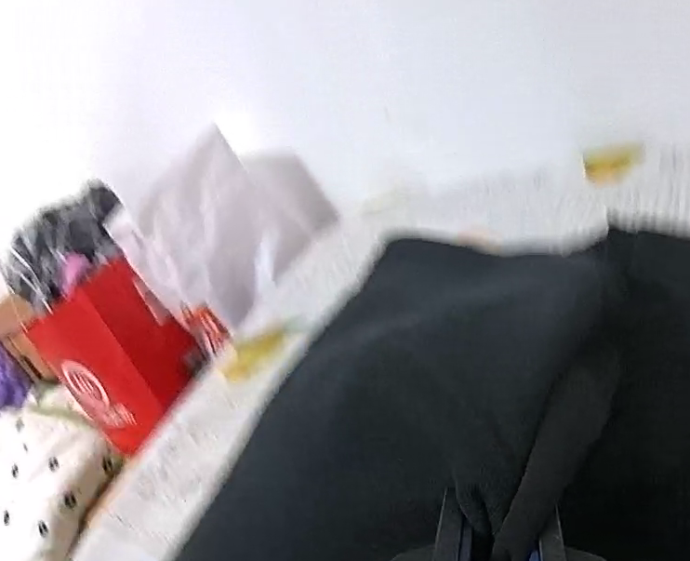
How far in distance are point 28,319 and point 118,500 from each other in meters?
0.50

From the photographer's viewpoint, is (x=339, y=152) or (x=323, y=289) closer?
(x=323, y=289)

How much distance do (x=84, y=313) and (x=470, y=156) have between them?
1.685 ft

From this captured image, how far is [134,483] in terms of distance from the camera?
40.2 cm

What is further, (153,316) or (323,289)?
(153,316)

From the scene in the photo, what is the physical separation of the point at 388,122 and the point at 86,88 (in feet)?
1.76

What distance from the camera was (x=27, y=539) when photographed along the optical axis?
843mm

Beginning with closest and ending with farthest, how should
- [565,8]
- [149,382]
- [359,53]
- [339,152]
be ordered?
[565,8] → [359,53] → [339,152] → [149,382]

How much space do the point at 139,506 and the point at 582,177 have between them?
17.27 inches

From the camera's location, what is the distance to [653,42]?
1.312ft

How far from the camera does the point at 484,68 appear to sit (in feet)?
1.63

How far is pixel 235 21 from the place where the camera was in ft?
2.01

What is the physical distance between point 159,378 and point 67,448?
43.8 cm

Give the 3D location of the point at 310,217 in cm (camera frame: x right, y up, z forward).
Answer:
(-4.4, 7.7, 70.8)

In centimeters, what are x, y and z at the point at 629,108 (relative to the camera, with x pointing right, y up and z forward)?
(23.6, 15.8, 44.2)

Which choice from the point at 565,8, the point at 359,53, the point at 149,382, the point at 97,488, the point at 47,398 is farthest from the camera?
the point at 47,398

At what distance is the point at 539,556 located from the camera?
88mm

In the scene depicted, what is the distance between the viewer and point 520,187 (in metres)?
0.50

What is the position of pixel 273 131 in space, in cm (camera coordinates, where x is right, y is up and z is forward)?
(-9.0, 17.7, 67.3)

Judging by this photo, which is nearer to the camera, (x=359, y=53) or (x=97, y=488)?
(x=359, y=53)

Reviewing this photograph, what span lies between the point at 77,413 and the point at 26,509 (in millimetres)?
251

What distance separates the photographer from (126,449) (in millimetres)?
849

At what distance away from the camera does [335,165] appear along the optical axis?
25.70 inches
